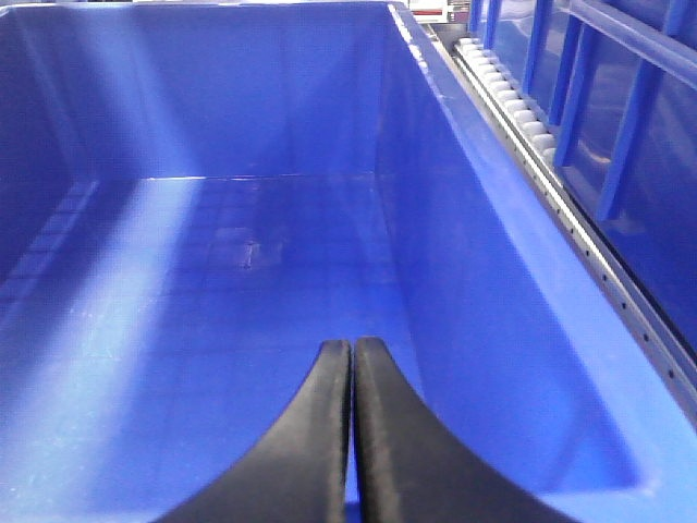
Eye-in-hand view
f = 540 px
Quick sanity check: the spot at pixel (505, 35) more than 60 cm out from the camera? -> Yes.
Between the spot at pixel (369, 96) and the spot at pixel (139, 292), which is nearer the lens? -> spot at pixel (139, 292)
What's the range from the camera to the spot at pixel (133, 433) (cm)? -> 31.2
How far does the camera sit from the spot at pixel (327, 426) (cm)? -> 8.1
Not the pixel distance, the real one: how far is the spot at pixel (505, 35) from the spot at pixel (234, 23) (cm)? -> 45.9
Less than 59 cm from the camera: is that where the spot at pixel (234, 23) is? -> Yes.
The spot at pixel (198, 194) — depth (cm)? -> 53.7
